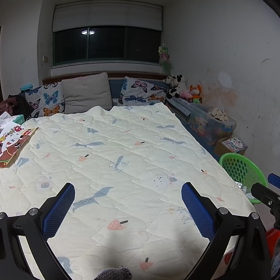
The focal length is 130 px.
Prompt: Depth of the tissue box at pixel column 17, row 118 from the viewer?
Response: It's about 0.446 meters away.

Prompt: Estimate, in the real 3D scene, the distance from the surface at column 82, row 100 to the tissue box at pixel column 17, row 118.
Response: I get 1.052 meters.

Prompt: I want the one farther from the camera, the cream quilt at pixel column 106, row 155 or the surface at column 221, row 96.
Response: The surface at column 221, row 96.

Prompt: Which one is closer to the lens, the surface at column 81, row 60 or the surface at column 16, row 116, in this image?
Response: It looks like the surface at column 16, row 116 is nearer.

